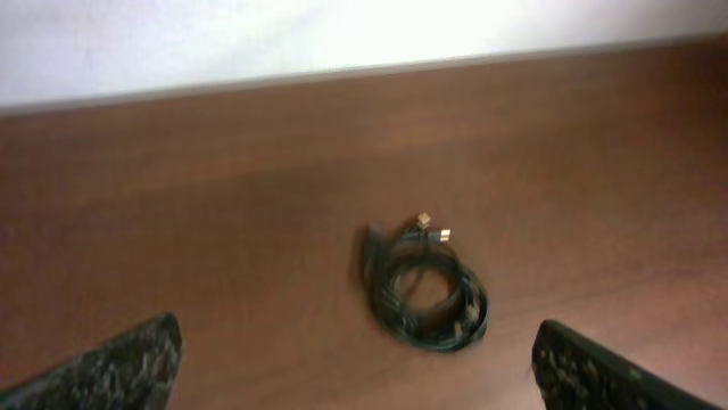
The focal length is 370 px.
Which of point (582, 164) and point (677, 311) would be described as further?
point (582, 164)

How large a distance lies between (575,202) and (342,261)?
35.1 centimetres

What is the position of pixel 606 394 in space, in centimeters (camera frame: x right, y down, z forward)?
(4.6, 3.6, 7.0)

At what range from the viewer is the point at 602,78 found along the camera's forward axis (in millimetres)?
661

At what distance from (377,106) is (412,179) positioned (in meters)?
0.13

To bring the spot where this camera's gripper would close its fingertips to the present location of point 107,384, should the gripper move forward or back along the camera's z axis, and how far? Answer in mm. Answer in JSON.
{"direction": "back", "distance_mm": 28}

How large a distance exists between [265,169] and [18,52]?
0.940 feet

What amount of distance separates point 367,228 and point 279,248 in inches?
4.39

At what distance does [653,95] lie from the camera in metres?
0.67

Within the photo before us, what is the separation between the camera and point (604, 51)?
2.283 ft

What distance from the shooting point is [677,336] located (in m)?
0.47

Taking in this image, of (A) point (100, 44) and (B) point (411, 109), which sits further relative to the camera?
(B) point (411, 109)

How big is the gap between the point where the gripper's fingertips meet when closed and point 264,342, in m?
0.33

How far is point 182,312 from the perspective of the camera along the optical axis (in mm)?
391

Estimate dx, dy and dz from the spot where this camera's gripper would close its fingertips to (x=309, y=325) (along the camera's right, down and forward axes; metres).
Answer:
(-0.060, 0.098, 0.311)

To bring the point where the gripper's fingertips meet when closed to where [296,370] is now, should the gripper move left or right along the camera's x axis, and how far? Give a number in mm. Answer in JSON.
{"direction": "left", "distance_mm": 71}

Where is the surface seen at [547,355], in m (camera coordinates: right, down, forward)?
(0.045, 0.037, 0.091)

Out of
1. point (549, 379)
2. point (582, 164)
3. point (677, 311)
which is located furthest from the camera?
point (582, 164)

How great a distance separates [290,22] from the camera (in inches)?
18.07

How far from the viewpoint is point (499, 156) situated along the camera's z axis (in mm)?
548

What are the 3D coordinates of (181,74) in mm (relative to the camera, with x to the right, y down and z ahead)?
(-242, -173, 484)

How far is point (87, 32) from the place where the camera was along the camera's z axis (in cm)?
39.8

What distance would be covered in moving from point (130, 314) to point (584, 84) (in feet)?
2.49

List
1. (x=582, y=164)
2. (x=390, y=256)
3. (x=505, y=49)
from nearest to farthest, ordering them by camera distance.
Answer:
(x=390, y=256), (x=582, y=164), (x=505, y=49)

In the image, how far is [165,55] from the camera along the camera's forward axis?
45.1cm

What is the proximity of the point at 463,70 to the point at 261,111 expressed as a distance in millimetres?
338

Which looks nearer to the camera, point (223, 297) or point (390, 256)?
point (223, 297)
